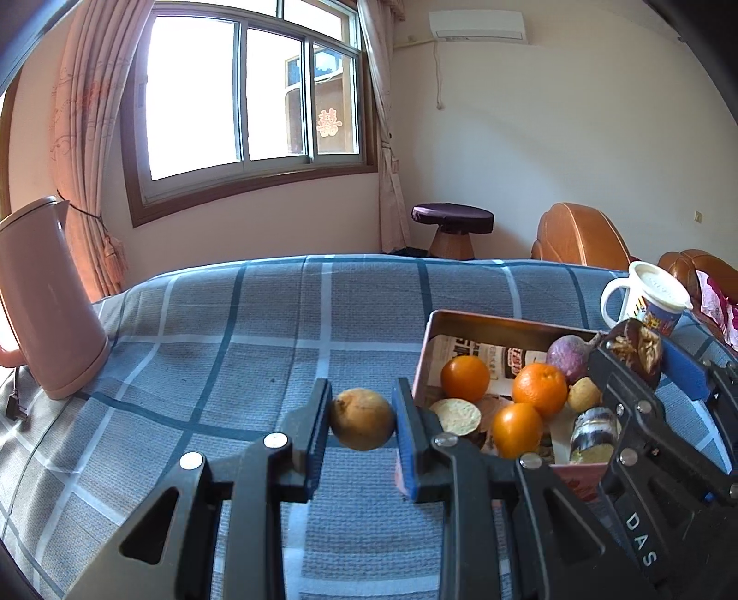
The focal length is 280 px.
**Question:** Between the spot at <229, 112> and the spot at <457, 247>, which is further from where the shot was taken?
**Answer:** spot at <457, 247>

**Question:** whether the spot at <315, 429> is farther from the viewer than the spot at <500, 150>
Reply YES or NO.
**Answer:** NO.

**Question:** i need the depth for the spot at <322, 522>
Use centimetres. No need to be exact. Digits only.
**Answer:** 13

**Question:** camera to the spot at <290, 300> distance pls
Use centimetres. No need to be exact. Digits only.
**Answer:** 29

